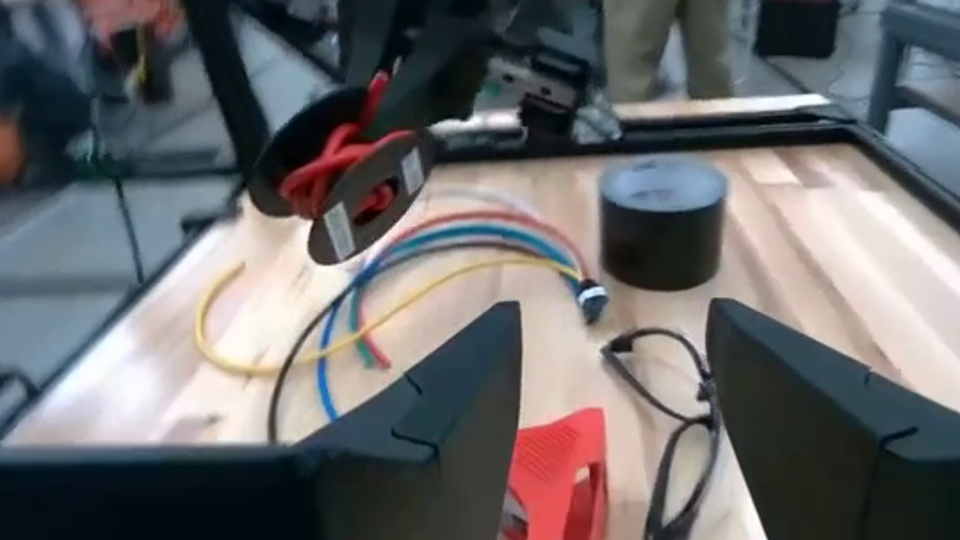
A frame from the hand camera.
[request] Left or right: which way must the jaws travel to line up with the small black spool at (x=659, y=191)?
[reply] Right.
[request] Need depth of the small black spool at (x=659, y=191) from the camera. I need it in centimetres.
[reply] About 45.7 centimeters.
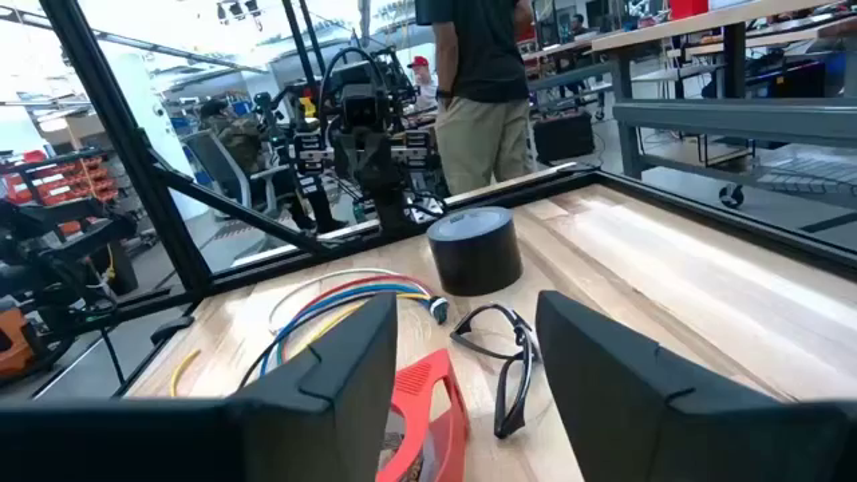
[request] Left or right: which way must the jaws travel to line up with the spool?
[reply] Right.
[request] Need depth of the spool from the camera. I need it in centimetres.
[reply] About 47.9 centimeters.
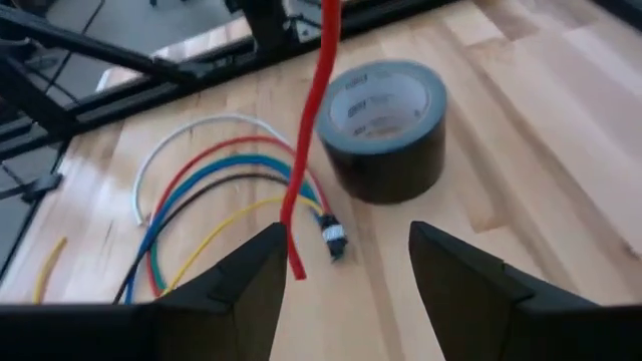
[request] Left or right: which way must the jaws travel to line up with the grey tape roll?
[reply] Right.
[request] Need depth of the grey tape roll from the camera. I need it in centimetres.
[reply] About 30.9 centimeters.
